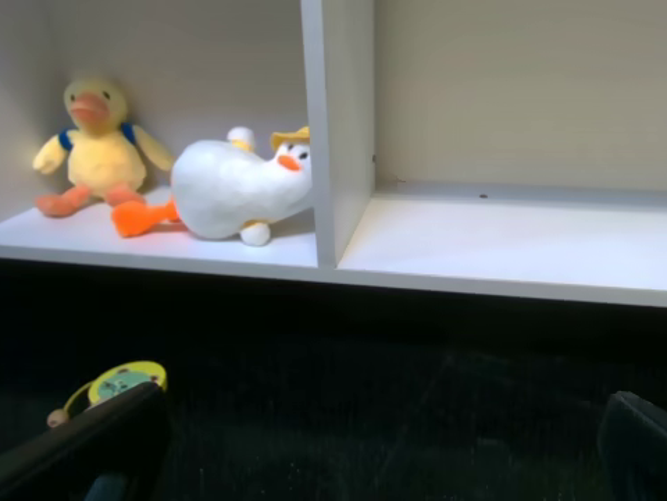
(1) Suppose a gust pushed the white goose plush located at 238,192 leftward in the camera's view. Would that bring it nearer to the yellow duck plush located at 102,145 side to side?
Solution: yes
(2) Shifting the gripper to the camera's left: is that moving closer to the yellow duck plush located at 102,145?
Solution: yes
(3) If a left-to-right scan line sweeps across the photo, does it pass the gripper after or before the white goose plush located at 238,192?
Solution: after
